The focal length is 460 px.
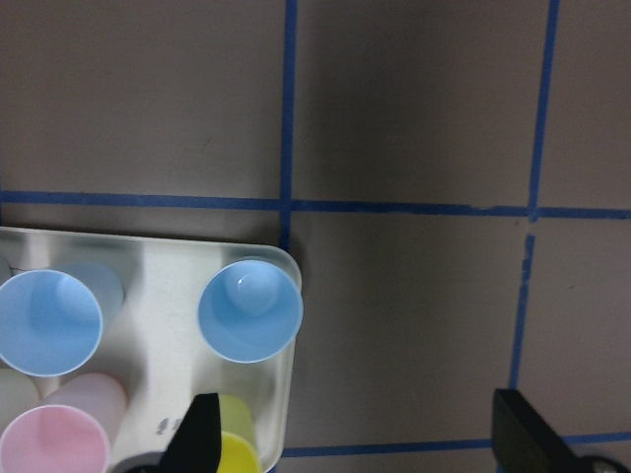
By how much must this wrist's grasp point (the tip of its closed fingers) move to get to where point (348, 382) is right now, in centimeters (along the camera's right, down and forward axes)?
(1.7, 8.3, 28.3)

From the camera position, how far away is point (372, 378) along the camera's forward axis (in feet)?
1.464

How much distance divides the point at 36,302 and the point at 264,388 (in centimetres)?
20.7

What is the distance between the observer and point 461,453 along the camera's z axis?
0.470 meters

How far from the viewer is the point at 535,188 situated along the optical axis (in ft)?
1.448

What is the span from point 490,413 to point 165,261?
356mm

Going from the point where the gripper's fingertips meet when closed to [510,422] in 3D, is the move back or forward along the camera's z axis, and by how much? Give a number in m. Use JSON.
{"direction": "back", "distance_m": 0.028}

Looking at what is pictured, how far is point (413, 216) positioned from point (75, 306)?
31.2 centimetres

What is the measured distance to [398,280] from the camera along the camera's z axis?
436 mm

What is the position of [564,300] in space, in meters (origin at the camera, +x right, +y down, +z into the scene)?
(0.249, 0.063, 0.462)

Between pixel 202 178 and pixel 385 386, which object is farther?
pixel 385 386

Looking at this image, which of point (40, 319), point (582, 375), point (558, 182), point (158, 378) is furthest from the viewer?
point (582, 375)

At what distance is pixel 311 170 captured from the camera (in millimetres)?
410

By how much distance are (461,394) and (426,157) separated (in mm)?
241

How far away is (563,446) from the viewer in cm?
11.2

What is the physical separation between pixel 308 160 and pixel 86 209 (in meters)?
0.194

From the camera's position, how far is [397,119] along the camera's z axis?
16.30 inches

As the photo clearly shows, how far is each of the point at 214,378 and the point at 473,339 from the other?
0.254 metres

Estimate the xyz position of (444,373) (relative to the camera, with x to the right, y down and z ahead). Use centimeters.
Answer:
(12.5, 13.5, 45.6)

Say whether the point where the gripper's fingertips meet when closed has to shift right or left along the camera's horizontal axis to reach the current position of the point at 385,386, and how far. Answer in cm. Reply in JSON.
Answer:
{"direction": "right", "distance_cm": 5.3}

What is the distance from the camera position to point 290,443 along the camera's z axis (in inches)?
17.51

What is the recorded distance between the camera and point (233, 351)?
1.141ft

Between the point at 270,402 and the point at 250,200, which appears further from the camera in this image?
the point at 270,402

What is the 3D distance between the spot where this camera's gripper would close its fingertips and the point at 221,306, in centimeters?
23.9

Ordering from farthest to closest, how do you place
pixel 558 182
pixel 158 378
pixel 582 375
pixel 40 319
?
pixel 582 375 > pixel 558 182 > pixel 158 378 > pixel 40 319

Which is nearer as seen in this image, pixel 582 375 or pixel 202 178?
pixel 202 178

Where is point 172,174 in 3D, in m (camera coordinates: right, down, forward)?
(-0.126, -0.055, 0.394)
